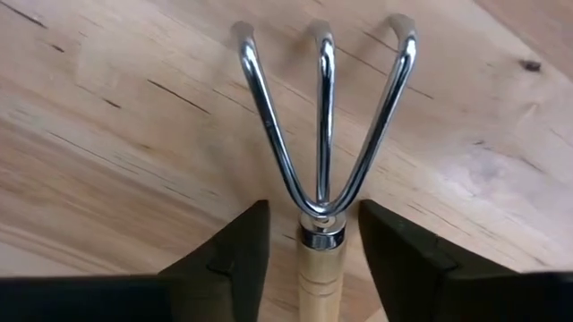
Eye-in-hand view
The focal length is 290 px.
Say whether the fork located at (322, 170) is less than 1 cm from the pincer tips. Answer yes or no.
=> no
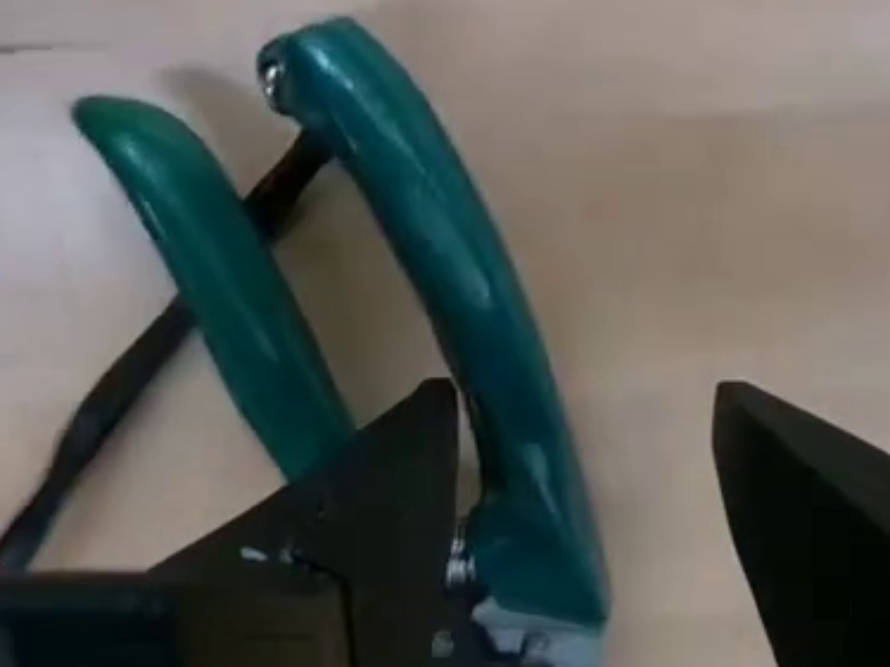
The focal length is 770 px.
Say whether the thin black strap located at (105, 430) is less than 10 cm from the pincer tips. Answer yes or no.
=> yes
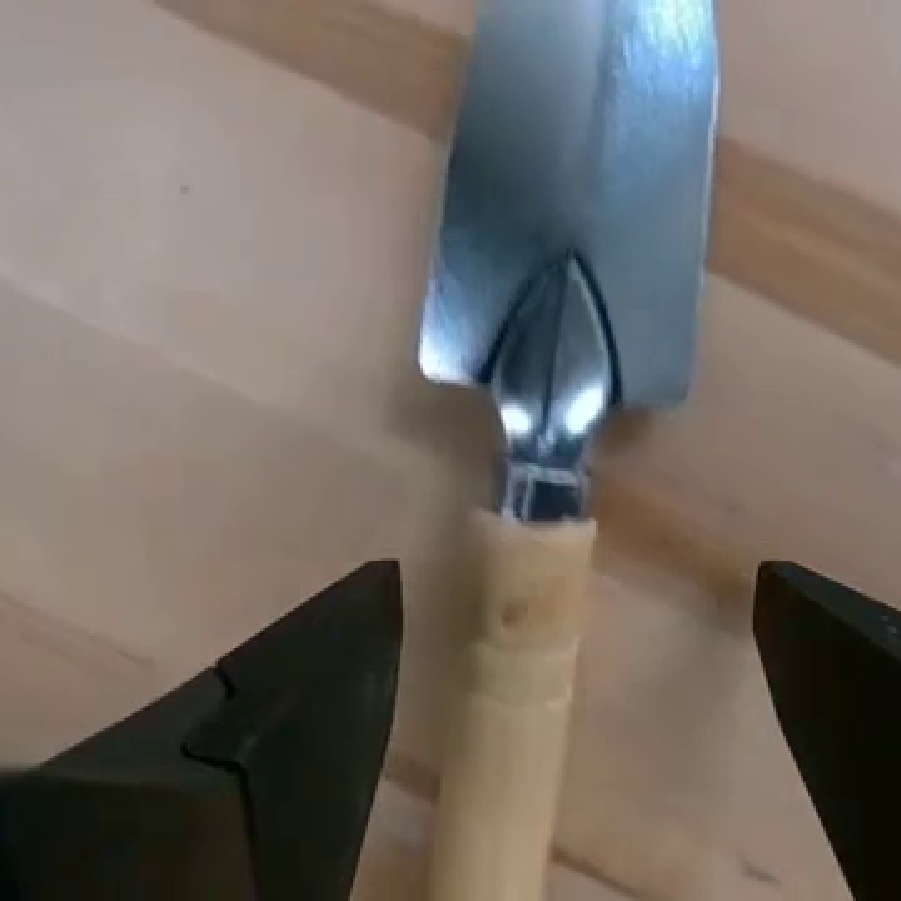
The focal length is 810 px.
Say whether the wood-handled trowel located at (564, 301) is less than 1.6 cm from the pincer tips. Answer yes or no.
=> no
